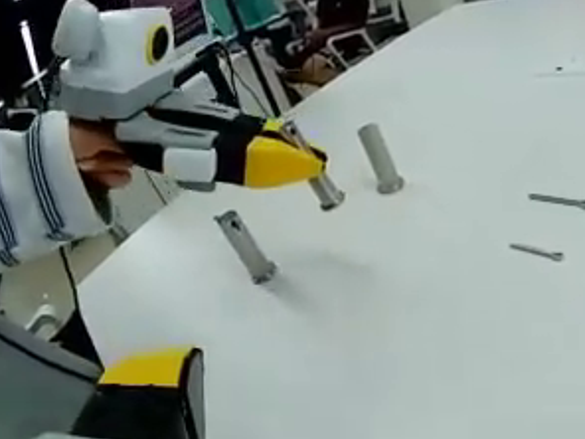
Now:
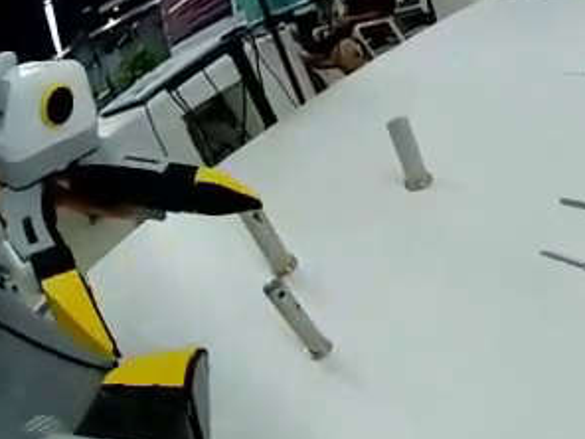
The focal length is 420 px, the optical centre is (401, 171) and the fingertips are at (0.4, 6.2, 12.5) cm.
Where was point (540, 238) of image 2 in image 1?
[509, 233]
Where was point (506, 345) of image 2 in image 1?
[480, 337]
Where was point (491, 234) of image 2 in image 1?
[462, 232]
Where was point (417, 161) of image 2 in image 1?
[389, 165]
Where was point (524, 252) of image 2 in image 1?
[494, 248]
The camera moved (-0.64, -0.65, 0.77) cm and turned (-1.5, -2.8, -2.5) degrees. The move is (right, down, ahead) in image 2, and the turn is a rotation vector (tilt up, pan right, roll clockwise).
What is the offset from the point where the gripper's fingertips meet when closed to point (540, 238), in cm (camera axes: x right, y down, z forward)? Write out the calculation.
Match in image 1: (509, 233)
Lens distortion: too large to triangulate
Estimated depth ≈ 27.9 cm
Right of the camera ≈ 9.7 cm
Down from the camera ≈ 4.6 cm
From the fingertips = (right, down, depth) - fingertips = (9.7, 4.6, 27.9) - (0.4, 6.2, 12.5) = (9.3, -1.6, 15.4) cm
Between the fingers? no
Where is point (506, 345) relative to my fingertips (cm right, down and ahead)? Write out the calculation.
Match in image 1: (480, 337)
Lens distortion: too large to triangulate
Estimated depth ≈ 21.5 cm
Right of the camera ≈ 5.9 cm
Down from the camera ≈ 9.7 cm
From the fingertips = (right, down, depth) - fingertips = (5.9, 9.7, 21.5) - (0.4, 6.2, 12.5) = (5.5, 3.5, 9.0) cm
Between the fingers? no
